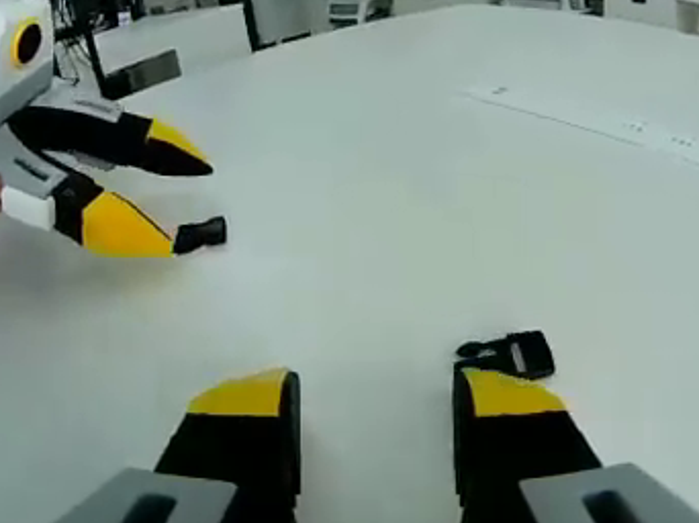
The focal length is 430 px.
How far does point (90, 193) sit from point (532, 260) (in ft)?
0.702

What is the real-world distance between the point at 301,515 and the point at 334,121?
11.65 inches

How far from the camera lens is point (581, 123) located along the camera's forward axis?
280mm

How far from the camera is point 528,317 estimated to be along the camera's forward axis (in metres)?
0.157

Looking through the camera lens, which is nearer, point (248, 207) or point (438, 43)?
point (248, 207)

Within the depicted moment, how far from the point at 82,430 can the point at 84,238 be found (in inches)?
3.74

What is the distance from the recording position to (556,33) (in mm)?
544

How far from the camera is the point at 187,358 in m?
0.166

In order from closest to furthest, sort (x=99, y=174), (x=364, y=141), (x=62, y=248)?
1. (x=62, y=248)
2. (x=364, y=141)
3. (x=99, y=174)

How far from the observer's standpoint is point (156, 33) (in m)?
1.676

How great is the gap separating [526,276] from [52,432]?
0.211 meters

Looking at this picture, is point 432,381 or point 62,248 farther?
point 62,248

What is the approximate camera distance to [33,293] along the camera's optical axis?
20.9cm

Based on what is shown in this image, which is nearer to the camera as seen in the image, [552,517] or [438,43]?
[552,517]

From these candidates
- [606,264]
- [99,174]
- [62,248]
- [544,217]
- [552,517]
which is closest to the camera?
[552,517]

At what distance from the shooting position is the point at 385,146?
0.289m

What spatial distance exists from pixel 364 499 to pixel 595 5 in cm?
251.3

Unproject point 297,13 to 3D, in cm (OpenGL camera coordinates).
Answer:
(-62.9, 273.4, -420.9)

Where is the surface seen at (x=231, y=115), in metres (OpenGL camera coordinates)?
(-0.116, 0.139, -0.391)

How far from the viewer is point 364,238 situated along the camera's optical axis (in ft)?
0.696

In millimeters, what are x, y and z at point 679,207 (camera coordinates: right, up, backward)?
(182, 22, -187)

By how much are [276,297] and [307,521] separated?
10.1cm

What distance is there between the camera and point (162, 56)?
68.12 inches
